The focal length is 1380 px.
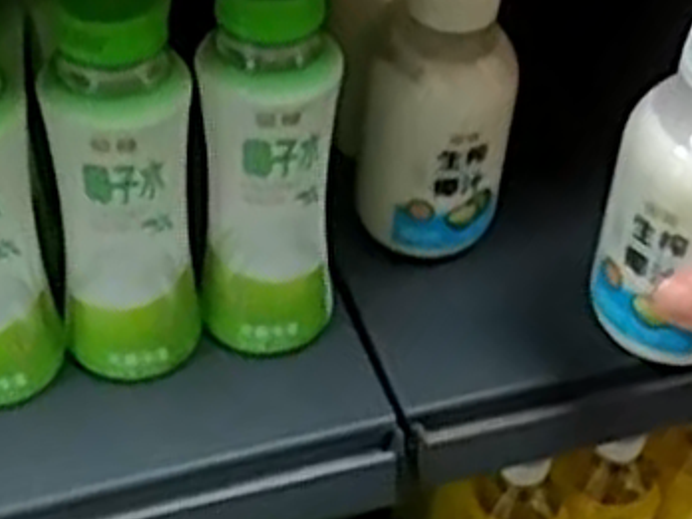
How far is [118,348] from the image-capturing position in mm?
587

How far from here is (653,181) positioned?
0.52 m

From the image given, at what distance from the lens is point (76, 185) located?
0.53 metres

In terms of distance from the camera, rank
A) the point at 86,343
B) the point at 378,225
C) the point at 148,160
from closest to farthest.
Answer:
the point at 148,160, the point at 86,343, the point at 378,225

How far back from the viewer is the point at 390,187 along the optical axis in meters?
0.63

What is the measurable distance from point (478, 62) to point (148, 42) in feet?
0.54

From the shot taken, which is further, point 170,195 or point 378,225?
point 378,225

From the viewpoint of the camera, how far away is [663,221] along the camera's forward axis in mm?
516

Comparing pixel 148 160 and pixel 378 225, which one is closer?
pixel 148 160

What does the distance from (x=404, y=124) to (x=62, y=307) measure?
16.6cm

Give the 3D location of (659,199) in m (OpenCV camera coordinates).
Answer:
(0.117, -0.022, 0.515)

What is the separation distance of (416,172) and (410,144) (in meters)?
0.01

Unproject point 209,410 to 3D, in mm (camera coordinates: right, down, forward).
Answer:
(-60, 67, 613)

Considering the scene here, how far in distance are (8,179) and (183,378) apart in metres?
0.14

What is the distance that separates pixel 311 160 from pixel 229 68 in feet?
0.17

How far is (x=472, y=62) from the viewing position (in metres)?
0.59

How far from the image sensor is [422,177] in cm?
61.7

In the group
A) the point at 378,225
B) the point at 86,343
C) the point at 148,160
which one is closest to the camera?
the point at 148,160

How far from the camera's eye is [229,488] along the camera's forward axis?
599 millimetres

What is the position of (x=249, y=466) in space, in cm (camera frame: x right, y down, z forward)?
(-4.2, 9.0, 60.3)

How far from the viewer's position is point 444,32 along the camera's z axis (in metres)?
0.58

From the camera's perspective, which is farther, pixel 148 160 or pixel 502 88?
pixel 502 88

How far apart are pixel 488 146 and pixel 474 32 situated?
52 mm
